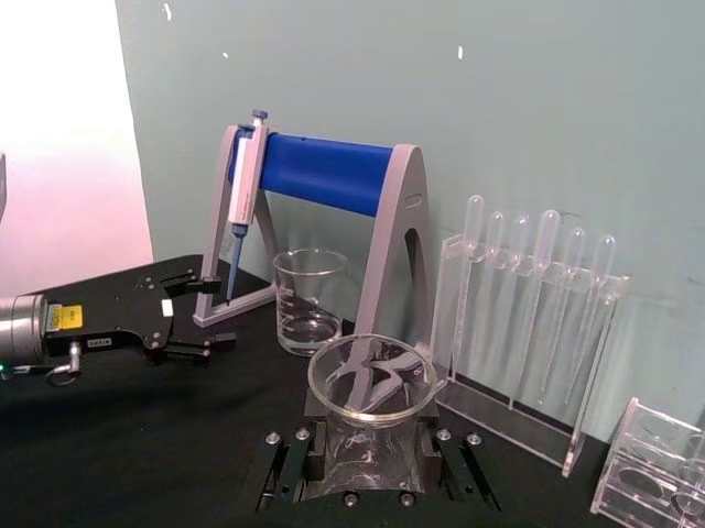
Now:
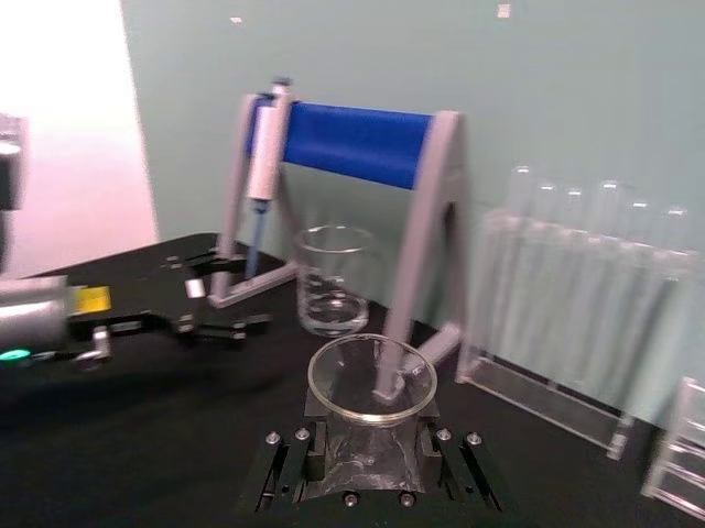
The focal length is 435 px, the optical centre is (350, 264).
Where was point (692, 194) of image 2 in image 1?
[628, 223]
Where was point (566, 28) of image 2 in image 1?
[514, 72]
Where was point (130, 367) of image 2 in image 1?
[110, 383]
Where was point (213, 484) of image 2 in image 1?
[178, 493]
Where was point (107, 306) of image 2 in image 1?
[81, 323]
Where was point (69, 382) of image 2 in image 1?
[50, 396]
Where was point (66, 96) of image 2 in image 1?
[67, 124]
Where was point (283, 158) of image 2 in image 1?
[260, 186]
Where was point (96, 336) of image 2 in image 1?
[71, 351]
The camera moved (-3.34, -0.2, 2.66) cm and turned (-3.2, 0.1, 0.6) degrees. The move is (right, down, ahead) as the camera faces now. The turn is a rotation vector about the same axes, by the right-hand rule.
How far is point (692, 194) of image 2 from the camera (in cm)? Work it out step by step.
Match in image 1: (628, 223)
Lens distortion: small
With the camera's turn undone = (628, 223) rotated by (3.2, -0.1, -0.6) degrees = (628, 195)
Shift in x = 628 - 692 = -64 px
Pixels from centre = 628 - 350 = 278 px
Depth = (focal length · move right - pixels from centre · move ahead) / shift = (435 · (-3.34) - 278 · 2.66) / (-64) = (-1452.9 - 739.48) / (-64) = -2192.38 / (-64) = 34.3 cm
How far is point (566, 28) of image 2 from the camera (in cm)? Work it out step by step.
Match in image 1: (514, 72)
Lens distortion: small
With the camera's turn undone = (514, 72) rotated by (3.2, -0.1, -0.6) degrees = (515, 41)
Shift in x = 515 - 566 = -51 px
Pixels from centre = 515 - 350 = 165 px
Depth = (focal length · move right - pixels from centre · move ahead) / shift = (435 · (-3.34) - 165 · 2.66) / (-51) = (-1452.9 - 438.9) / (-51) = -1891.8 / (-51) = 37.1 cm
